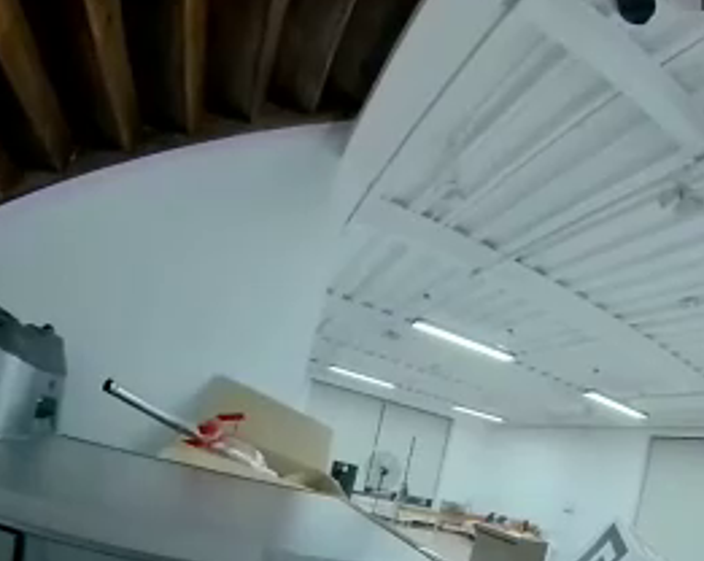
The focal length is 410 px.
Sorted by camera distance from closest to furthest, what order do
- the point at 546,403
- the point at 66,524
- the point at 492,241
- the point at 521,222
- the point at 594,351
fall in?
the point at 66,524 → the point at 521,222 → the point at 492,241 → the point at 594,351 → the point at 546,403

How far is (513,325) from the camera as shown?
381.4 cm

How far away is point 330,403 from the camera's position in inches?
214.47

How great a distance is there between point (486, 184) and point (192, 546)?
8.004 ft

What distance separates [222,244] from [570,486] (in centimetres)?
544.9

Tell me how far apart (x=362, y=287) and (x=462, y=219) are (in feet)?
4.857

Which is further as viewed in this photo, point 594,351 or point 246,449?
point 594,351

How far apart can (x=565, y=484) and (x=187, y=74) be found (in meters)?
5.939

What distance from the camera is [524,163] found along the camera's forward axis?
214.0 cm

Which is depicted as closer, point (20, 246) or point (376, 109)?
point (20, 246)

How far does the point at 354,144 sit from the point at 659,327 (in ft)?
9.419

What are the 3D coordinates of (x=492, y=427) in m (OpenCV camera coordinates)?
(2.165, 2.116, 5.722)

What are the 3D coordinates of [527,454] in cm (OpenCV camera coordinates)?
(259.3, 236.2, 525.3)

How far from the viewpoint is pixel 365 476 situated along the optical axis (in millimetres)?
5164

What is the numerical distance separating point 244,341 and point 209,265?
1.147ft

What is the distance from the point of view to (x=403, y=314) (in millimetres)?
4323

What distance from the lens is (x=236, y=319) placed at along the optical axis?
5.569 feet

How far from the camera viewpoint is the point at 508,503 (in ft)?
16.320

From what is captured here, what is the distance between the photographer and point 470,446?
569.4cm

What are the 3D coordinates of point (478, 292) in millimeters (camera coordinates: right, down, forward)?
(1062, 70, 3455)

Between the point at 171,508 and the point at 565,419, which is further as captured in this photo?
the point at 565,419

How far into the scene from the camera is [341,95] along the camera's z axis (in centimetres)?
201.5

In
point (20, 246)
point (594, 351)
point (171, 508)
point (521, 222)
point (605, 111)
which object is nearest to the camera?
point (171, 508)
